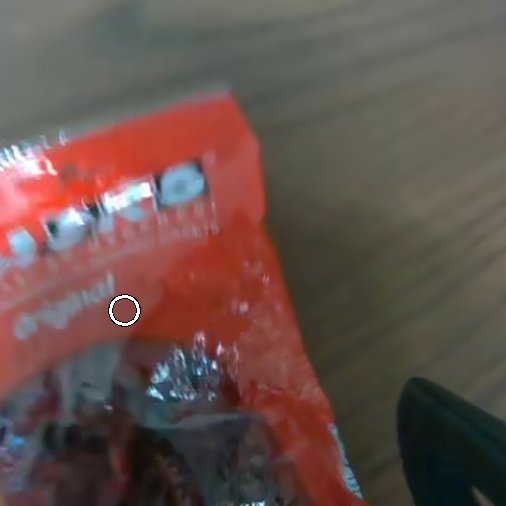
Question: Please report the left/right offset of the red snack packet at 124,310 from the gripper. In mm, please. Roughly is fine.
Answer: left 16 millimetres

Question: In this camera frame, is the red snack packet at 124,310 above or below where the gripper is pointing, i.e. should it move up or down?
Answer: up

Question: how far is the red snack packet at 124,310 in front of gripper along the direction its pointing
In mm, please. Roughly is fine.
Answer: around 24 millimetres

